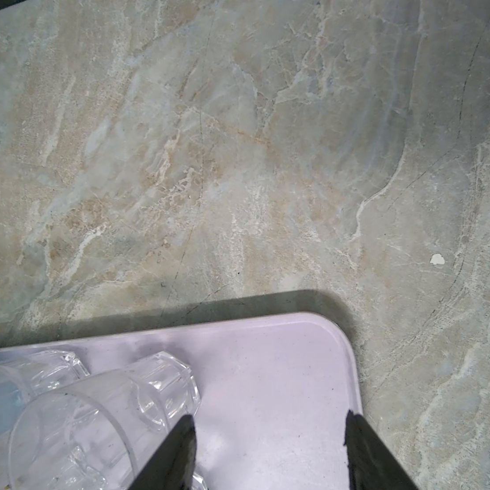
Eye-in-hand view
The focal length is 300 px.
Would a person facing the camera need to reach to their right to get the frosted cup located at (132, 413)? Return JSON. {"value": "yes"}
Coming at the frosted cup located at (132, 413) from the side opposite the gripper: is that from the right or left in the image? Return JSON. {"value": "left"}
